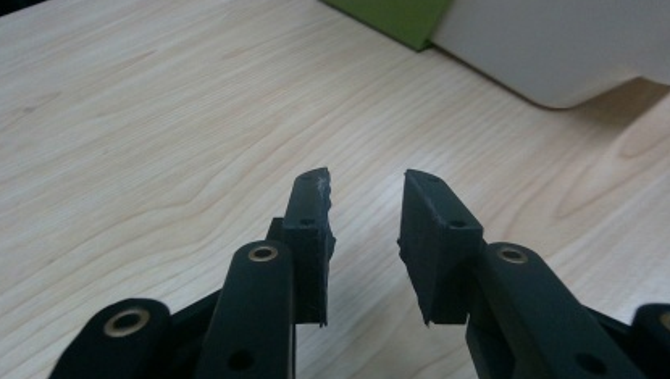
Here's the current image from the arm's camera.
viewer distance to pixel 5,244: 17.4 cm.
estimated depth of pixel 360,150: 18.2 cm.
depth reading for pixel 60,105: 24.3 cm.
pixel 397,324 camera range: 12.8 cm.
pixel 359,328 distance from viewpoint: 12.9 cm.
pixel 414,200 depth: 9.4 cm.
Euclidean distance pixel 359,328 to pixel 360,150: 8.9 cm.
